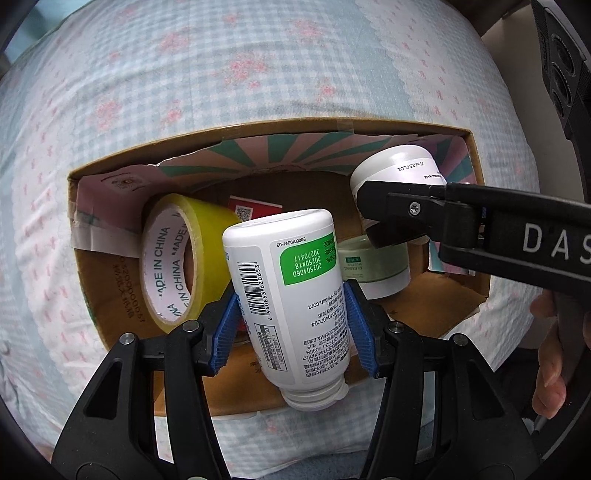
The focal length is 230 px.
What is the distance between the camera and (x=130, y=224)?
0.482ft

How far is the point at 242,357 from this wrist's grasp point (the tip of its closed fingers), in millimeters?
92

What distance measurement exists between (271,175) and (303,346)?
152mm

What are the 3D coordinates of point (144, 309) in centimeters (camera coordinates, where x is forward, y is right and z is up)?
(14.2, -12.0, -6.6)

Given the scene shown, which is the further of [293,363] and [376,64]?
[376,64]

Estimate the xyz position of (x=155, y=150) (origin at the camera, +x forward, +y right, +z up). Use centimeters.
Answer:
(10.0, -7.5, 4.1)

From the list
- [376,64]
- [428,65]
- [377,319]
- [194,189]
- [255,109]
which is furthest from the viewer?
[428,65]

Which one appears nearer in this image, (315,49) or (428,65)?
(315,49)

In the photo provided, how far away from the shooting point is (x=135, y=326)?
0.404 feet

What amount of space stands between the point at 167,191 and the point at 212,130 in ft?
0.286

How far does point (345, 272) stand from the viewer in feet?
0.575

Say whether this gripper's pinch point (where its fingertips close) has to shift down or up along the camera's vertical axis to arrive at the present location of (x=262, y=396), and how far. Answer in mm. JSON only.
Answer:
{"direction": "down", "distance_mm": 77}

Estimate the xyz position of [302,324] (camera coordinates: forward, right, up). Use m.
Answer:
(0.078, 0.002, -0.036)

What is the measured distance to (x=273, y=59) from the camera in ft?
0.654

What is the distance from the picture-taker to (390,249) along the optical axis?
0.165 metres

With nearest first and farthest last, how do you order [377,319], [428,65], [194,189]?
[377,319]
[194,189]
[428,65]

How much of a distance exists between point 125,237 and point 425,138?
24.6 cm

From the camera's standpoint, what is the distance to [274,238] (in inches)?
2.96

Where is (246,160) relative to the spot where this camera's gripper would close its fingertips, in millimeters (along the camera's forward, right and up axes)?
(19, -34, 80)

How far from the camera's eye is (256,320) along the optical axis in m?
0.083

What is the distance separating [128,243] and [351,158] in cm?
19.0

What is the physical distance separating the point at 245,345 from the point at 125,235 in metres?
0.138

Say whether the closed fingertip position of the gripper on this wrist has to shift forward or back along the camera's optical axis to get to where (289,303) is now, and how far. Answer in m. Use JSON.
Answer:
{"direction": "back", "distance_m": 0.052}

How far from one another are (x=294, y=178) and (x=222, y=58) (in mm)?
161

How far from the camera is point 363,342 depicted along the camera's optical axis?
7.4cm

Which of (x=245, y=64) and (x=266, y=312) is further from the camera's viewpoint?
(x=245, y=64)

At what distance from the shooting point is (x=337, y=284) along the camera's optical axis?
0.089 metres
